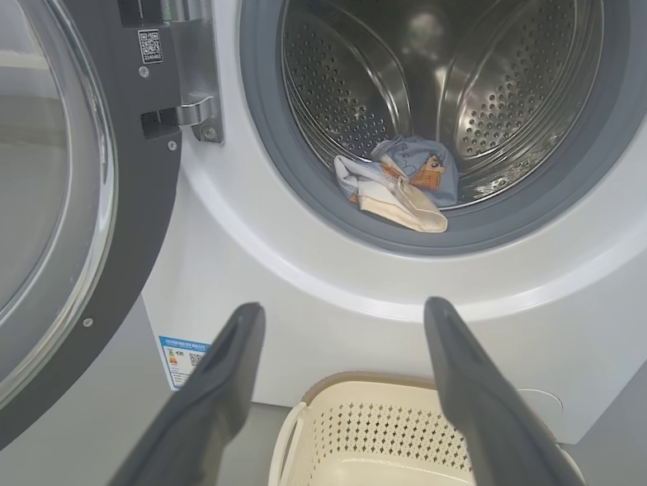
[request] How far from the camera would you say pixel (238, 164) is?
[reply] 37.3 cm.
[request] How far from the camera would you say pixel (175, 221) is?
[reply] 40.0 cm.
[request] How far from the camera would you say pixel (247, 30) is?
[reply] 30.4 cm.
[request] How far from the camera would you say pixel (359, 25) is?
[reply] 56.8 cm.
